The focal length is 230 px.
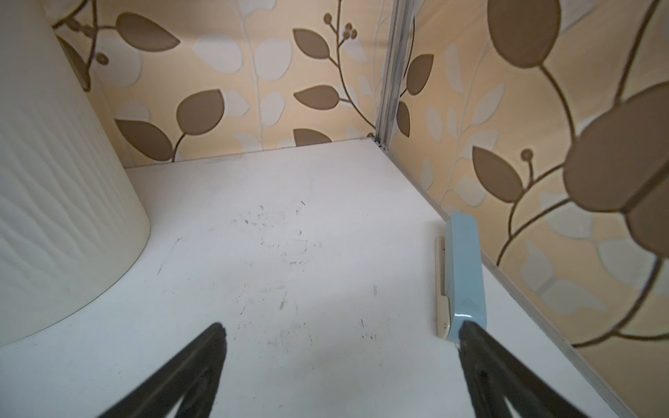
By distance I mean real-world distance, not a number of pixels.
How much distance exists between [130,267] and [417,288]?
0.378m

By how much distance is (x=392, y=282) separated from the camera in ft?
1.026

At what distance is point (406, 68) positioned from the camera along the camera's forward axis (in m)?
0.547

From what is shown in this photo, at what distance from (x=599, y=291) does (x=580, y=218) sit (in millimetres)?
82

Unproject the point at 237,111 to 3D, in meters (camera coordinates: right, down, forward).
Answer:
(-0.233, -0.188, 0.514)

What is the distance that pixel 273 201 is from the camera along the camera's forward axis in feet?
1.379

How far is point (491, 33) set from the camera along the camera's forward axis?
0.348m

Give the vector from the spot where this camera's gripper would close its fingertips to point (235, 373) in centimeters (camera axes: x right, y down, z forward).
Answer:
(-10.6, 10.7, 13.6)

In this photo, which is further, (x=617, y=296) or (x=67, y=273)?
(x=617, y=296)

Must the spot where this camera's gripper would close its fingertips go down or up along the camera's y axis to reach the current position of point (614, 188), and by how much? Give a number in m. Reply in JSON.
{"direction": "up", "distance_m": 0.066}

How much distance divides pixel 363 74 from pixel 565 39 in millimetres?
373

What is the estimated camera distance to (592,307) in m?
0.286

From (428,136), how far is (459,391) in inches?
16.84

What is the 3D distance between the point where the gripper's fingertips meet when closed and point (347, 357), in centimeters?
18.2

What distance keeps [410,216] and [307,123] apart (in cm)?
33.8

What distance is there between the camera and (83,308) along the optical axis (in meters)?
0.268

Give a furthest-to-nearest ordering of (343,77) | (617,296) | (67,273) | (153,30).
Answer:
1. (343,77)
2. (153,30)
3. (617,296)
4. (67,273)

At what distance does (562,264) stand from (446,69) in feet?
1.145

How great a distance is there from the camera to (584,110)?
26.4cm

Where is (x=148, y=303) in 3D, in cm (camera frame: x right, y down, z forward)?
(-22.9, 11.1, 27.6)

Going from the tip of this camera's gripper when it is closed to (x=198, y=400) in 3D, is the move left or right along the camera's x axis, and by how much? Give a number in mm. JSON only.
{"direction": "left", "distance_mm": 48}

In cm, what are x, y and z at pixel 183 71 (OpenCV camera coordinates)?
(-30.3, -23.3, 44.2)

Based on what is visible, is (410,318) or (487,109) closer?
(410,318)

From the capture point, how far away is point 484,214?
0.412 metres

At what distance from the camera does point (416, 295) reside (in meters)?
0.301

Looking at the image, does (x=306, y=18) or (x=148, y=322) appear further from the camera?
(x=306, y=18)

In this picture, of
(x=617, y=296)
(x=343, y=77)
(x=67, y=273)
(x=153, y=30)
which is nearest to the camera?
(x=67, y=273)
